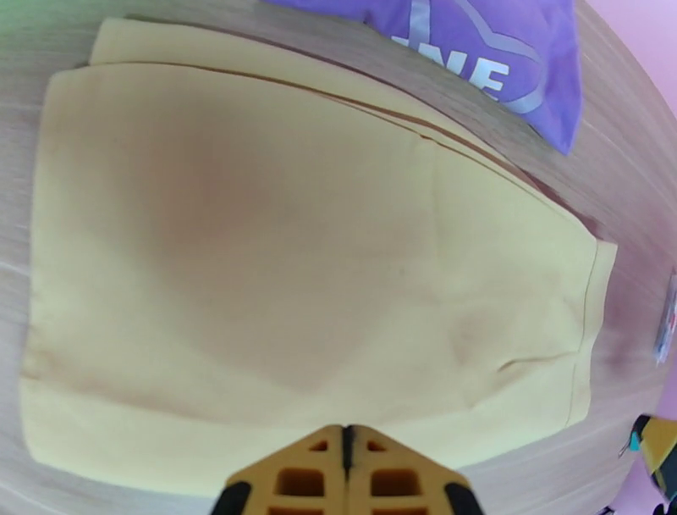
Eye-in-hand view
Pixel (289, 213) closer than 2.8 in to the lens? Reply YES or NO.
NO

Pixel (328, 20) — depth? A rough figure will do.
7 in

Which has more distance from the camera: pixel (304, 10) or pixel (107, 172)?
Pixel (304, 10)

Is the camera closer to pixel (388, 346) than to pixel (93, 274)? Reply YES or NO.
NO

